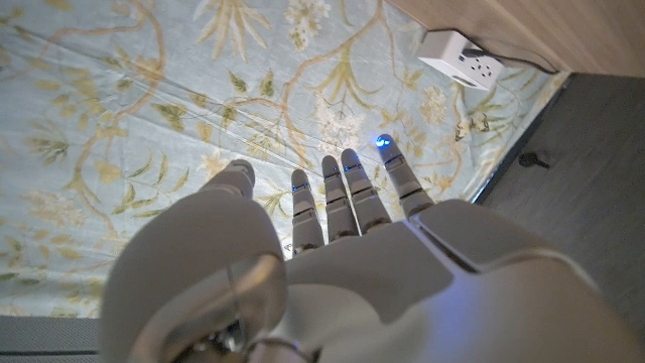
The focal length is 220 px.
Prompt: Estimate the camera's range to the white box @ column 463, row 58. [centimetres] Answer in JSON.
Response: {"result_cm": 39.3}

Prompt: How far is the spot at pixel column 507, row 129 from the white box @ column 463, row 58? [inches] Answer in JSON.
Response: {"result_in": 10.3}

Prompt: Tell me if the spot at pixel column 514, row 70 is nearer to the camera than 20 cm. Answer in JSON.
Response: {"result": false}

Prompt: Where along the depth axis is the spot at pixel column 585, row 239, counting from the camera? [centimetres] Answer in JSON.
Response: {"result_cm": 109.5}

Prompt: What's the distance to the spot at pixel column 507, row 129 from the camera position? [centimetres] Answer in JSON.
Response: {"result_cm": 54.0}

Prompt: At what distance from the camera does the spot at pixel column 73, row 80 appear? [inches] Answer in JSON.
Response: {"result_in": 13.7}

